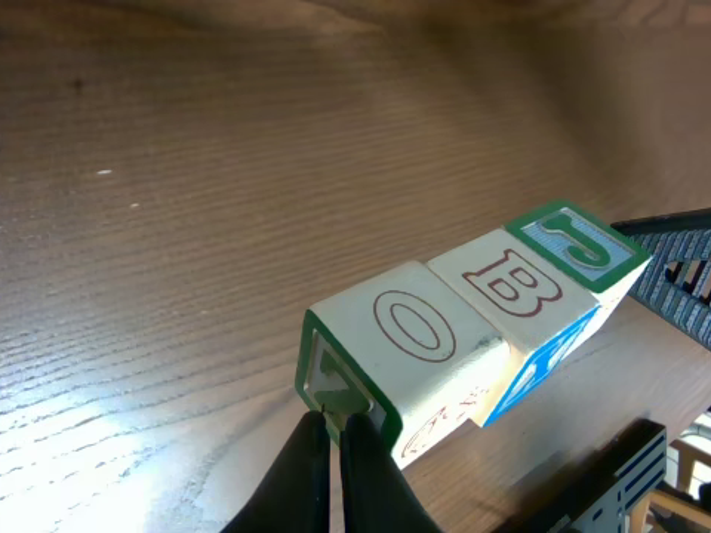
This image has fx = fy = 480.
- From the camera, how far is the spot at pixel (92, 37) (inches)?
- 7.4 in.
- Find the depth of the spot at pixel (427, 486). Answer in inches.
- 13.1 in.
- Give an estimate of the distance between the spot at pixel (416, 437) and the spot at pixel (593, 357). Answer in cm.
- 40.9 cm.
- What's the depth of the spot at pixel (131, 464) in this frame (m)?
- 0.217 m.
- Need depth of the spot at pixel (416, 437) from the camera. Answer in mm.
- 89 mm.
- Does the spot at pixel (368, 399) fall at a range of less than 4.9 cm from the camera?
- No.
